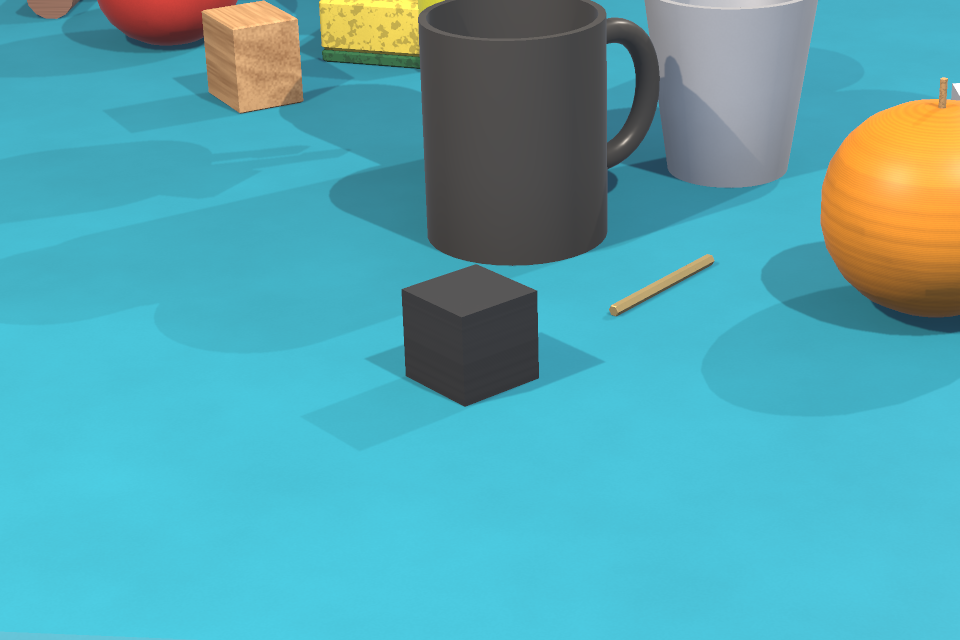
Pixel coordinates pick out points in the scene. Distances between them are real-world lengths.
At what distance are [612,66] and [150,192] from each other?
0.263 metres

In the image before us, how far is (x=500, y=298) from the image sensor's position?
645 millimetres

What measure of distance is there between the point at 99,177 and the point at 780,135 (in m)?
0.291

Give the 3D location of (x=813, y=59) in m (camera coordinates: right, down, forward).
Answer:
(0.166, -0.129, 0.990)

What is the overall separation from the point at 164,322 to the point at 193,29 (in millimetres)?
347

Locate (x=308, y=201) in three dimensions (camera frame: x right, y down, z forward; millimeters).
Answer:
(-71, -49, 825)

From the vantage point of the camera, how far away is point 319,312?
0.719 metres

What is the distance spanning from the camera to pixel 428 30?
73.6 centimetres

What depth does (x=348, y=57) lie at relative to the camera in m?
1.006

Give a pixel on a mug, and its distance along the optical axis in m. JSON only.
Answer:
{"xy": [524, 125], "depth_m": 0.732}

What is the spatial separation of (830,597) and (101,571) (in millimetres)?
201

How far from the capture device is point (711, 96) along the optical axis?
805 millimetres

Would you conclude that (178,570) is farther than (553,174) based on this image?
No

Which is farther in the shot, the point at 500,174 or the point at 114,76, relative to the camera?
the point at 114,76

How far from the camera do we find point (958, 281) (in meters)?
0.665

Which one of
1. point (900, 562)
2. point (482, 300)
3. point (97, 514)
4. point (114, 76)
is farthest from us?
point (114, 76)

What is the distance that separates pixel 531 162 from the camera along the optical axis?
0.738 meters

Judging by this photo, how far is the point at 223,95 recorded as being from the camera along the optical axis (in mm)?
950
